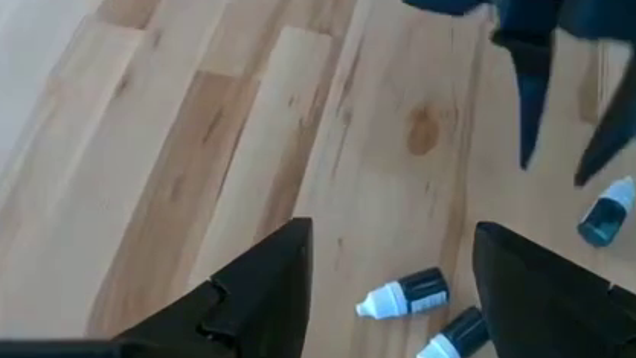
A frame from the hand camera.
Q1. Find the depth of the surface at column 441, row 113. Tell me briefly.
A1. Somewhere near 0.318 m.

Q2. Estimate how far from the lens the surface at column 118, row 209 is. Tell me briefly.
A2. 0.295 m, roughly.

Q3. Compared with the surface at column 546, row 355, is the surface at column 552, row 130 farther from the camera?
A3. Yep.

Q4. distance camera the surface at column 327, row 224
Answer in a sentence.
A4. Its depth is about 0.291 m.

Q5. how far is the surface at column 441, row 113 from the surface at column 546, row 355 in real life
Tell me briefly.
A5. About 0.257 m, straight-line.

Q6. Determine the distance from the surface at column 118, row 209 to the surface at column 327, row 224. Tell me briefly.
A6. Straight line: 0.121 m.

Q7. Say which is nearer to the lens: the surface at column 93, row 226 or the surface at column 240, row 52. Tell me briefly.
A7. Going with the surface at column 93, row 226.

